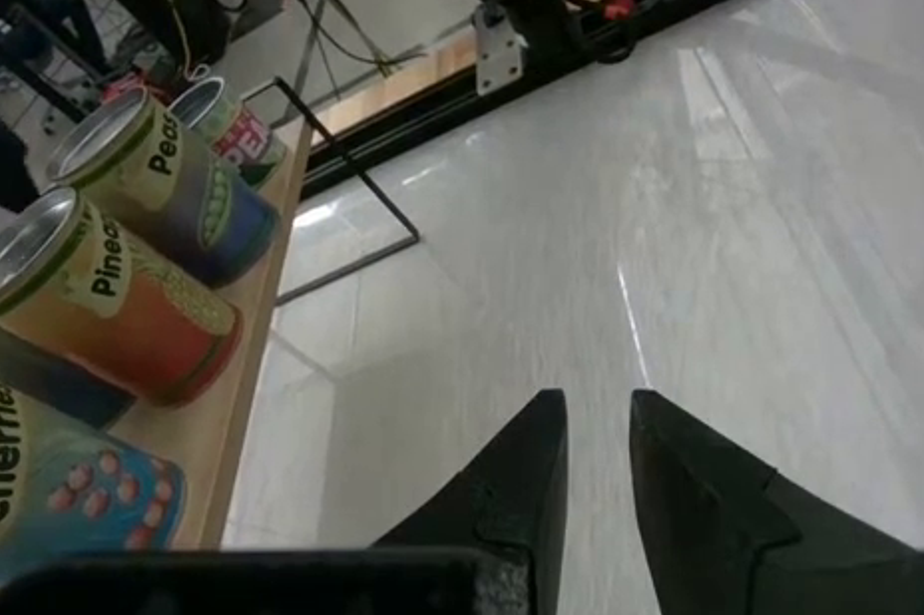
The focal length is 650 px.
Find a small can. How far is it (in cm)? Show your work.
Position in the image: (66, 279)
Endpoints: (68, 356), (146, 246)
Apparent size = √((146 − 68)² + (356 − 246)²) = 135 px
Real size ≈ 5.9 cm
Depth = focal length × real size ÷ apparent size = 650 × 5.9 ÷ 135 = 28.4 cm
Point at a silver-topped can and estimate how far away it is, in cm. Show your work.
Position in the image: (208, 108)
Endpoints: (189, 87), (272, 170)
Apparent size = √((272 − 189)² + (170 − 87)²) = 117 px
Real size ≈ 7.5 cm
Depth = focal length × real size ÷ apparent size = 650 × 7.5 ÷ 117 = 41.7 cm
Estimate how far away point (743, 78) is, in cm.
50.7
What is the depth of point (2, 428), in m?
0.23
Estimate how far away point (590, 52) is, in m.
0.61
